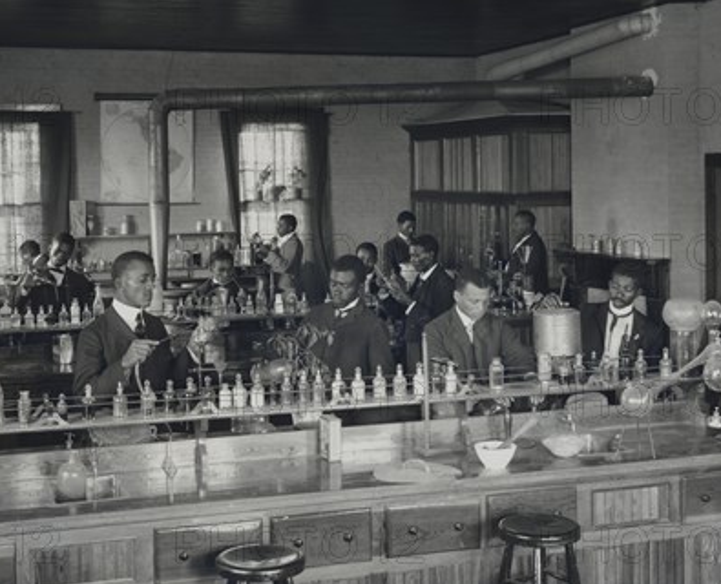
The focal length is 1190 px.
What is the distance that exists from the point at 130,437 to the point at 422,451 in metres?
1.35

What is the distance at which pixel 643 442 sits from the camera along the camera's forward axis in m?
5.82

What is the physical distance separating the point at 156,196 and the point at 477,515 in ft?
28.4

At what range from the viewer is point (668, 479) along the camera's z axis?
5417mm

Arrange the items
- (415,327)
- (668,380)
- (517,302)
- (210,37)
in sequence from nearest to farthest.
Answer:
(668,380) < (415,327) < (517,302) < (210,37)

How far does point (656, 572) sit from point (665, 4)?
6181 mm

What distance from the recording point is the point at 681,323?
228 inches

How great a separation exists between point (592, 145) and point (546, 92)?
3.80ft

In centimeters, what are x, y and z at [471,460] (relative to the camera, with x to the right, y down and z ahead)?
(51, 77, 550)

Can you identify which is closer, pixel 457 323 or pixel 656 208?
pixel 457 323

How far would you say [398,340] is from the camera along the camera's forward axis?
9.57m

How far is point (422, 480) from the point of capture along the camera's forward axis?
5.10 metres

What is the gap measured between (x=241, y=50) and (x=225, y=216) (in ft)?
6.70

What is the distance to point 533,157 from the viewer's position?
12.7 metres

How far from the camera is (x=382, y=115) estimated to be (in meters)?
15.3

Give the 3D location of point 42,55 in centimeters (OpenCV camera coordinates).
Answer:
(-368, -274, 1369)

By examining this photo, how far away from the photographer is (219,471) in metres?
5.30

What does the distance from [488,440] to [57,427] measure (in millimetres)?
1988

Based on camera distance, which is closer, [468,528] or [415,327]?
[468,528]

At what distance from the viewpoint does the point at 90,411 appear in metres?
5.69

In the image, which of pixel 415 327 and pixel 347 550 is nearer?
pixel 347 550

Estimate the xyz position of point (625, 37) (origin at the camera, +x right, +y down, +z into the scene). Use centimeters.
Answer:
(236, -227, 1056)

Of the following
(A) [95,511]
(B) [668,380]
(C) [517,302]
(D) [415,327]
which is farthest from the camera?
(C) [517,302]
